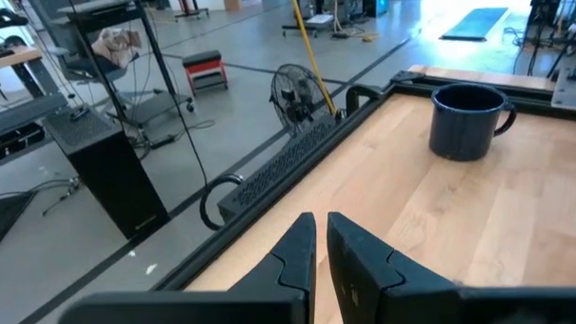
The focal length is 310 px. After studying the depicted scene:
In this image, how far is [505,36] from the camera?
134.04 inches

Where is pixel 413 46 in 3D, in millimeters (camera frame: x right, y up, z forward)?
(1446, 1331, 3547)

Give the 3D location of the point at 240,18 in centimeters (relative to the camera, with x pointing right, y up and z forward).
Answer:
(-85.6, 257.3, 557.4)

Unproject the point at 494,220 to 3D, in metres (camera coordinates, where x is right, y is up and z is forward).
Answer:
(0.257, -0.073, 0.377)

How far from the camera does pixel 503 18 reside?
3.884 m

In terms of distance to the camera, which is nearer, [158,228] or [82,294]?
[82,294]

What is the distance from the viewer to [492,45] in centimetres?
325.7

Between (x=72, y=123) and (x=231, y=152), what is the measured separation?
992 millimetres

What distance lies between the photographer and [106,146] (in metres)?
1.421

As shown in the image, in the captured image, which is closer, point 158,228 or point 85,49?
point 158,228

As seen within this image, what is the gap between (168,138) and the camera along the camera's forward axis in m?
2.568

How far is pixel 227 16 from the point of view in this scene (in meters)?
5.744

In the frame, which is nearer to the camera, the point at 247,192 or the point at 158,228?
the point at 247,192

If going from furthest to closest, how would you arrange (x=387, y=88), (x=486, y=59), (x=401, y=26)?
(x=401, y=26)
(x=486, y=59)
(x=387, y=88)

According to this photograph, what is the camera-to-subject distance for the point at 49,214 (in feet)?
6.662

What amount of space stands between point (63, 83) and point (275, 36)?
2965 mm

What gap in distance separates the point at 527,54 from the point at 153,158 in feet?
11.663

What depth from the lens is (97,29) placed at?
2281 mm

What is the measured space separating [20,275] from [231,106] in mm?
1964

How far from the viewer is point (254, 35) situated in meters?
4.955

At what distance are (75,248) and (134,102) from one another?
63.55 inches

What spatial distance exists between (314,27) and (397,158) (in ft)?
15.251

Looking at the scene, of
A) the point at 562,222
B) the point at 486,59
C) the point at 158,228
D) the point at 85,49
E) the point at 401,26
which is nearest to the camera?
the point at 562,222
